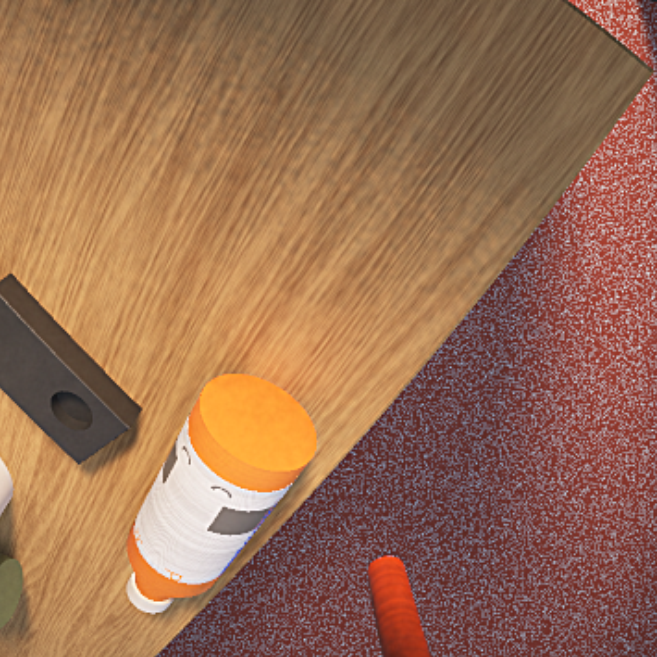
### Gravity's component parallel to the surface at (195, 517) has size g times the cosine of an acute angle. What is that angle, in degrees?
81

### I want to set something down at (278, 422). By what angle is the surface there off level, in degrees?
90

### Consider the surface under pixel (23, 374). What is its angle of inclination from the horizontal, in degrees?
0

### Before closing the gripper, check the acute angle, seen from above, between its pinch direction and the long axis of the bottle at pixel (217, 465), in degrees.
61

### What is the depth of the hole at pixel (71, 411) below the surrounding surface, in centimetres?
0.8

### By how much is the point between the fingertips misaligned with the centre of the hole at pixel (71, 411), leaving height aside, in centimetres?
13.1

